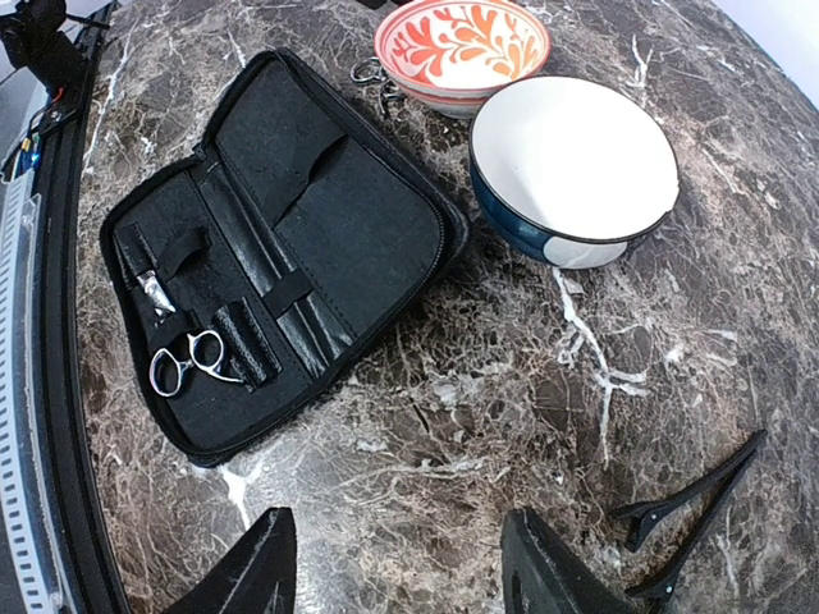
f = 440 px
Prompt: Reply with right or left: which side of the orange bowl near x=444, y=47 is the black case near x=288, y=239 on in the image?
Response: Left.

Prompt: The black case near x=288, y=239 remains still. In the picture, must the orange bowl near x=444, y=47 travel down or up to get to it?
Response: Down.

